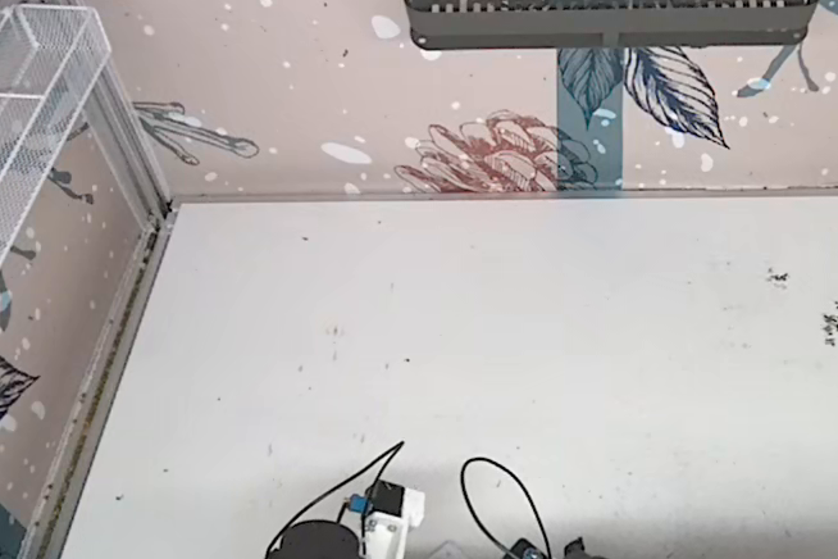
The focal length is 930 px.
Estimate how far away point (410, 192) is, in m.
1.30
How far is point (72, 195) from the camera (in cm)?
112.4
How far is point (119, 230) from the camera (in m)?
1.24
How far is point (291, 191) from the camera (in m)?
1.30
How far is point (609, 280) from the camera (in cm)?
117.0
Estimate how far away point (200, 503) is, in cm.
97.4
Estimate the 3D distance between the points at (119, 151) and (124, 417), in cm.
37.0
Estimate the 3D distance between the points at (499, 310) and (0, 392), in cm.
54.2
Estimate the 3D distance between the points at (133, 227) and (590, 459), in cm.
74.1
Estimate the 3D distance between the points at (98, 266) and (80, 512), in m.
0.37
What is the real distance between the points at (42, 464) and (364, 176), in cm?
52.6
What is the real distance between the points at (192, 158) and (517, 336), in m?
0.53
